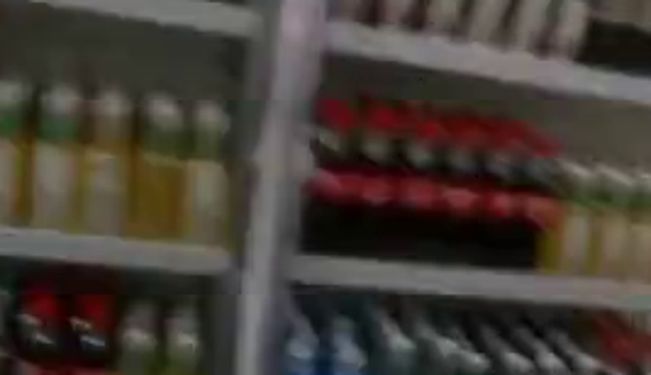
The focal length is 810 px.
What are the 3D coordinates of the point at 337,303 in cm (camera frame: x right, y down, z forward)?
(2.6, 21.5, 149.2)

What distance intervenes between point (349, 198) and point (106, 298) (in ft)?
1.336

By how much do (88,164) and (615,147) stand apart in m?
1.103

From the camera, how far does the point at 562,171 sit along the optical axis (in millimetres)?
1376

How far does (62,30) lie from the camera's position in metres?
1.411

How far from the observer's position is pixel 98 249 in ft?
3.856

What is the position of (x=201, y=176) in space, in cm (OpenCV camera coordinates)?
(-18.3, -1.6, 121.9)

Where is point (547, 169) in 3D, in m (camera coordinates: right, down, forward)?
(0.374, -0.030, 1.332)

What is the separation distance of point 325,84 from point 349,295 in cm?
39.5

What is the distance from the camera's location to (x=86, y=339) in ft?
3.981

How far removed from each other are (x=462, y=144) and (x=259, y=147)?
0.361 metres

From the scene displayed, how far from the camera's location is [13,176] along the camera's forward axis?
46.03 inches

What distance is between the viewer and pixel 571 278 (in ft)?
4.417

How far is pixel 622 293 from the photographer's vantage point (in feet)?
4.443

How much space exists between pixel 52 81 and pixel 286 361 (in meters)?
0.587

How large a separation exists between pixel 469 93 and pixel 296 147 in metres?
0.575

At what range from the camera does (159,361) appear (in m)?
1.261

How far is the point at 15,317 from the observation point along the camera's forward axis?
4.109 ft
